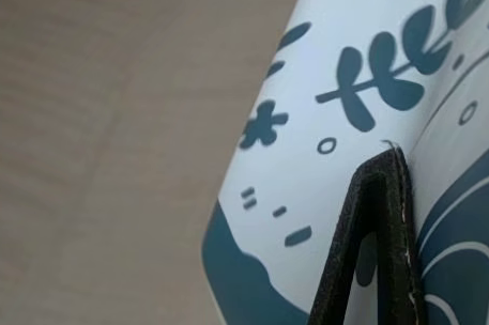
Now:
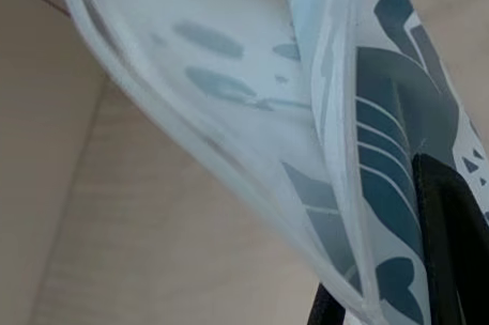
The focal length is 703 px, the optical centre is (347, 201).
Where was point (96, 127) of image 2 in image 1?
out of view
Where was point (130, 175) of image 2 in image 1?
out of view
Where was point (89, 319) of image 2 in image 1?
[30, 99]
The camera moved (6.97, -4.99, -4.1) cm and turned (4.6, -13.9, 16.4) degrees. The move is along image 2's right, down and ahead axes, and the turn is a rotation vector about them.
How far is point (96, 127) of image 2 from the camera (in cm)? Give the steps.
In image 1: out of view, so can't triangulate
Depth ~ 42.7 cm
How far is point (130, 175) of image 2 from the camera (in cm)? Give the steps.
In image 1: out of view, so can't triangulate
Depth ~ 38.5 cm
